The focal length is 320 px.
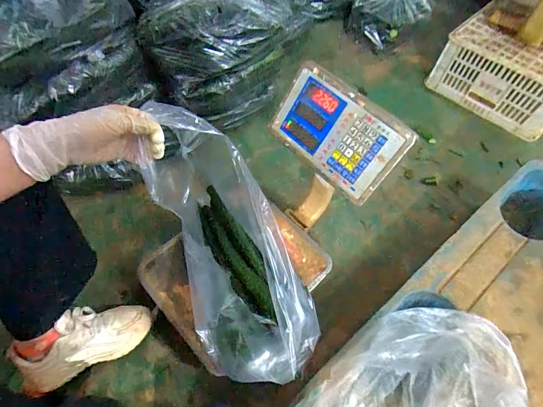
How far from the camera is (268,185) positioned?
921 mm

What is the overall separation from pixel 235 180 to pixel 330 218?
29.1cm

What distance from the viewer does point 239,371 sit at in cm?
54.6

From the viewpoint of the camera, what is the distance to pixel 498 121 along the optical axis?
1.03 metres

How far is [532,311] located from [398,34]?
1.01 metres

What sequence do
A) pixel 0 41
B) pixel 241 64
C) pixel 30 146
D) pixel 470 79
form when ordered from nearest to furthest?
pixel 30 146 < pixel 0 41 < pixel 241 64 < pixel 470 79

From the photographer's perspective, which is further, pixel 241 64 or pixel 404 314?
pixel 241 64

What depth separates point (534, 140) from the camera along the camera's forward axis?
0.99m

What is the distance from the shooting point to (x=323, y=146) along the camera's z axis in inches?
22.42

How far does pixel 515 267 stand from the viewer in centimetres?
65.2

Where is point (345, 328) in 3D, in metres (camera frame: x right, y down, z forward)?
(0.170, 0.290, 0.736)

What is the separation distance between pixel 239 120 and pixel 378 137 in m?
0.56

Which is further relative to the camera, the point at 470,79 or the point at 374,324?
the point at 470,79

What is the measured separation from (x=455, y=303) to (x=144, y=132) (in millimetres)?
619

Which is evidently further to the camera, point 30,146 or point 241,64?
point 241,64

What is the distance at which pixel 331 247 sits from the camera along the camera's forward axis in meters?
0.83

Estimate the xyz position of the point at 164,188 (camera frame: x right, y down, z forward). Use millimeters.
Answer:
(-183, -26, 544)

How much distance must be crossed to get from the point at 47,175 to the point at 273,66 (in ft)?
2.21

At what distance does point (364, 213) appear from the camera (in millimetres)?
891

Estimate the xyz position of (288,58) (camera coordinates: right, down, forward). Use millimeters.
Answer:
(50, -415, 913)

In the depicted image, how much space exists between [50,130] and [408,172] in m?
0.88

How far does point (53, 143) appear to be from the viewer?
0.38m

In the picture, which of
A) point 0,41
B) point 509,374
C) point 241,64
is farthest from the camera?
point 241,64
